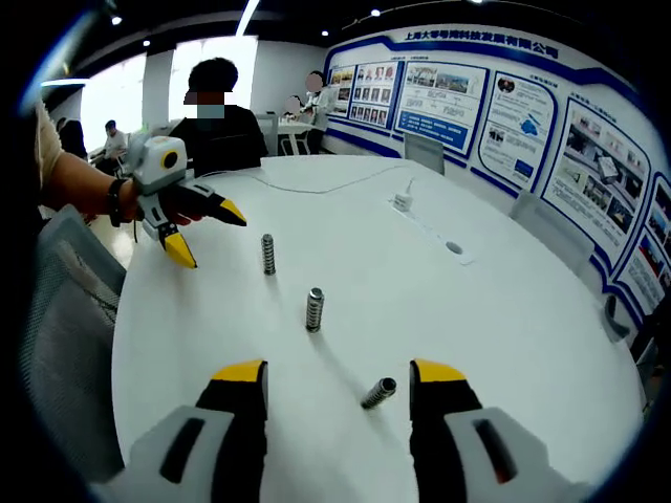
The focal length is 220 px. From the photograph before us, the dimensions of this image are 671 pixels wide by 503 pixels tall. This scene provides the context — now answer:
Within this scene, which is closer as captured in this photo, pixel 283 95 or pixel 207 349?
pixel 207 349

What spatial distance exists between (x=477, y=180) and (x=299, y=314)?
2229 mm

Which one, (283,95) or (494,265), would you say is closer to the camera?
(494,265)

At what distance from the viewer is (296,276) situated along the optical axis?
0.292 m

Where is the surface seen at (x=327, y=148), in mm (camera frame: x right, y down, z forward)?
(-237, -2223, 4060)

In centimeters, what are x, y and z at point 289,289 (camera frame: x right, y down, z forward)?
(-6.2, 3.9, 27.1)

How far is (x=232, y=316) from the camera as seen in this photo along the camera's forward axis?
0.223 metres

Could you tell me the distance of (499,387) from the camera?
0.599ft

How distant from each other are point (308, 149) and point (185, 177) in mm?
2431

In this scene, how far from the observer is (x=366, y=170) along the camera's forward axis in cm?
75.3

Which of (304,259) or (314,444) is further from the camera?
(304,259)

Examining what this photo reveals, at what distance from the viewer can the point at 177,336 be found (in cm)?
18.5

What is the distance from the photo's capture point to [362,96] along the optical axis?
2.839 metres

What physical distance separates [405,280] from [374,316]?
0.297 ft

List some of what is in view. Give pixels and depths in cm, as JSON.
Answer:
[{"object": "table", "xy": [315, 225], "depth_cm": 39.9}, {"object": "leaning spring", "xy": [380, 393], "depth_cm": 14.2}]

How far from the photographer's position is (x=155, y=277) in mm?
239

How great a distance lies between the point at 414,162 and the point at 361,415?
1192 mm

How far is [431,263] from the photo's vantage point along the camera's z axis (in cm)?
36.0
